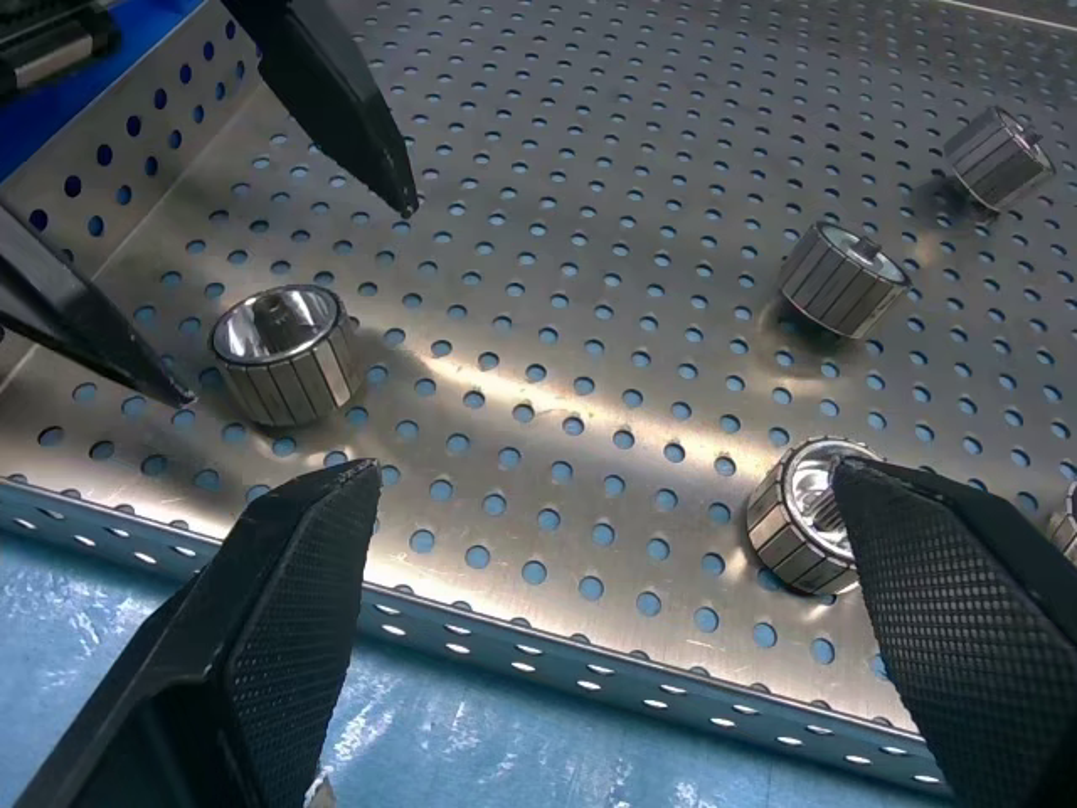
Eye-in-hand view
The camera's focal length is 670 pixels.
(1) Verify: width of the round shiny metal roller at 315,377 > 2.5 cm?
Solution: yes
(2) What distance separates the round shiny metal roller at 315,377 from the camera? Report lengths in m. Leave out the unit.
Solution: 0.184
